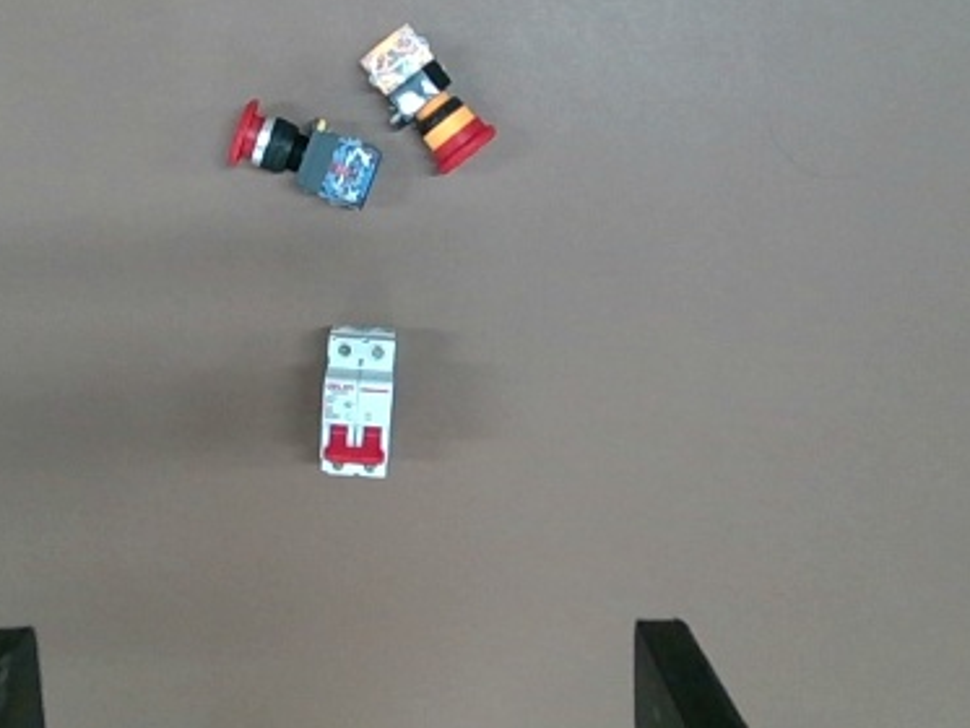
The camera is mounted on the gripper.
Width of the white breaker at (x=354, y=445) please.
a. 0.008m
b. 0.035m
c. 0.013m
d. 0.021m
b
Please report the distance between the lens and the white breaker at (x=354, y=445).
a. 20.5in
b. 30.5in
a
